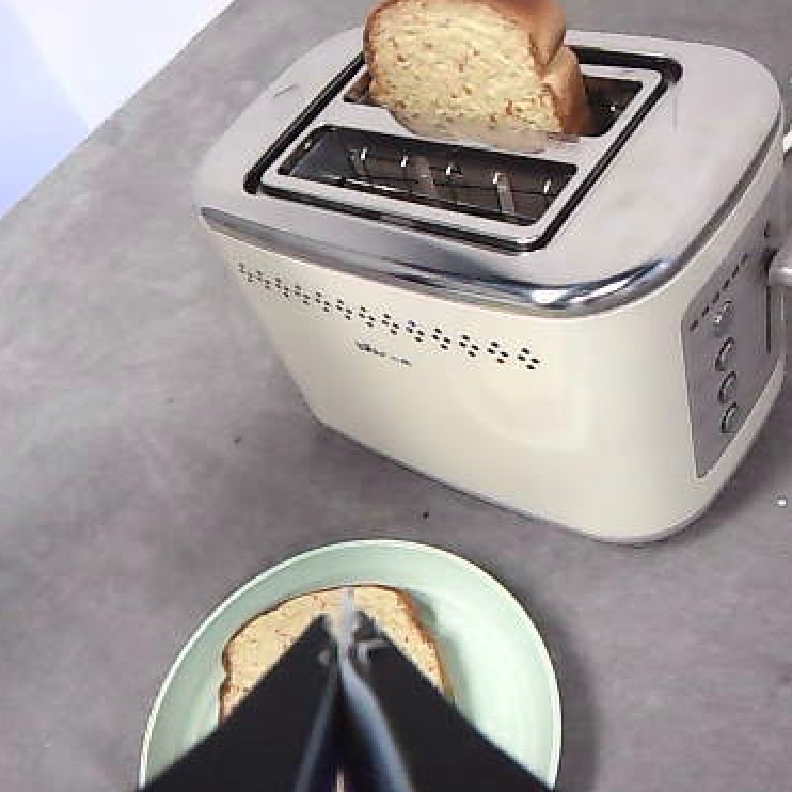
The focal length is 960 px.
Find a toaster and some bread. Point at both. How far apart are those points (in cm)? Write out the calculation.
Toaster: at (536, 319), depth ~ 35.2 cm
Bread: at (466, 56), depth ~ 41.4 cm
Difference across the image ~ 12.3 cm
Depth difference = 41.4 - 35.2 = 6.2 cm
Straight-line distance = sqrt(difference across the image**2 + depth difference**2) = sqrt(12.3**2 + 6.2**2) = 13.8 cm
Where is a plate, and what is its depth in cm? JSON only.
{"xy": [494, 654], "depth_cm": 45.6}
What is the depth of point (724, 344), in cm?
39.2
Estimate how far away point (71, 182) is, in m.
0.892
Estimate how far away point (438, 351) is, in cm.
40.4
